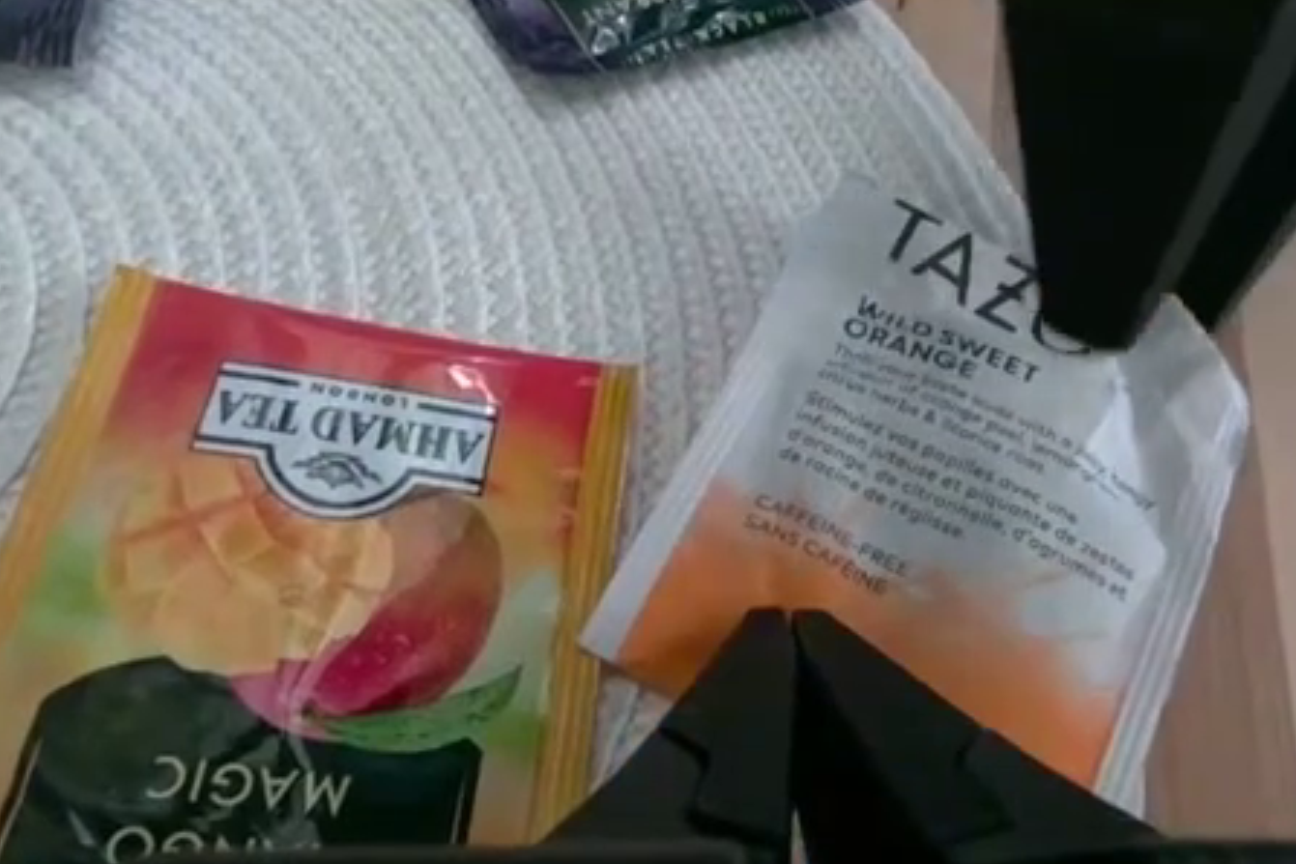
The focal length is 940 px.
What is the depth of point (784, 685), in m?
0.084
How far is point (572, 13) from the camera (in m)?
0.116
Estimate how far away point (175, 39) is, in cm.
10.5
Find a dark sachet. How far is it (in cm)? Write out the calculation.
Location: (575, 15)
Opposite edges: (482, 17), (821, 17)
Span in pixels = 821 - 482 = 339 px
Physical span ≈ 4.4 cm
Depth = focal length × physical span / span in pixels = 940 × 4.4 / 339 = 12.2 cm
